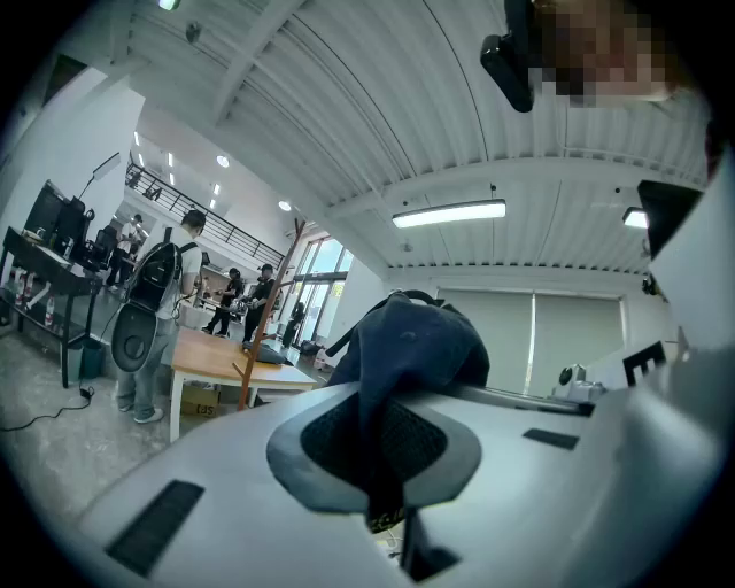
- distance from camera to pixel (373,286): 3.95 m
- front-most of pixel (325,144), pixel (373,226): Pixel (325,144)
- the coat rack @ (268,309) range from camera: 0.79 m
